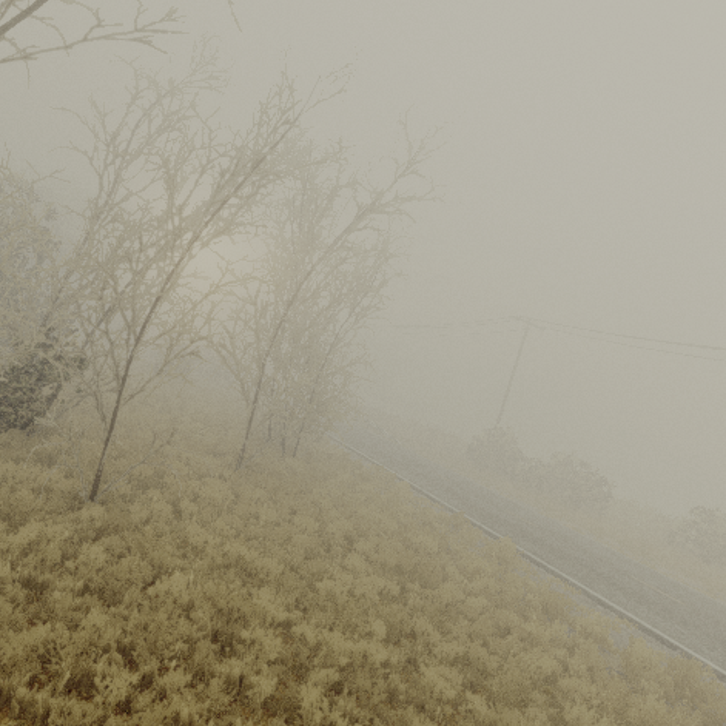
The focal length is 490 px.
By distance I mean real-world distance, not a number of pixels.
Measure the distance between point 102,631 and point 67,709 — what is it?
1.21 m

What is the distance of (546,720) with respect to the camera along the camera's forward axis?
7.79 metres

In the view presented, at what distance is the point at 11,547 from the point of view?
7.26 metres

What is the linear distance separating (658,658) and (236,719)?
9162mm

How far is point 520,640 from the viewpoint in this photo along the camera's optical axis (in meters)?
10.6

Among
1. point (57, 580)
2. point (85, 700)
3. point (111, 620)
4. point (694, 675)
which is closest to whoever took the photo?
point (85, 700)

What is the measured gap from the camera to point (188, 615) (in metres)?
7.61

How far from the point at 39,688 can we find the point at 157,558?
8.99ft

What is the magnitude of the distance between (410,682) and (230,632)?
2.88 m

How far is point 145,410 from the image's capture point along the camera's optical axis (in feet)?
66.5

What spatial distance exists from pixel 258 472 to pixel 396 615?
943 centimetres

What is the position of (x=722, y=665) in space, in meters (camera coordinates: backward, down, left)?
(-12.08, 6.90, -8.15)

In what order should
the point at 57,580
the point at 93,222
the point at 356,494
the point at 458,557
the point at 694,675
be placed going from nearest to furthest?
the point at 57,580
the point at 694,675
the point at 93,222
the point at 458,557
the point at 356,494

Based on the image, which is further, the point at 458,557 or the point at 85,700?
the point at 458,557

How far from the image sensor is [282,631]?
7.57 m

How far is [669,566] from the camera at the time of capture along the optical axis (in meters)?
22.7

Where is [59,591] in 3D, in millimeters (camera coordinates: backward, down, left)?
(-6869, 3229, 4314)

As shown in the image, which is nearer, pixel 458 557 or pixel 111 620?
pixel 111 620

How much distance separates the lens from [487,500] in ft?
79.0

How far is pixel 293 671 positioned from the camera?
728 centimetres

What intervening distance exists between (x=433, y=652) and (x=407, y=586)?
2.82 metres
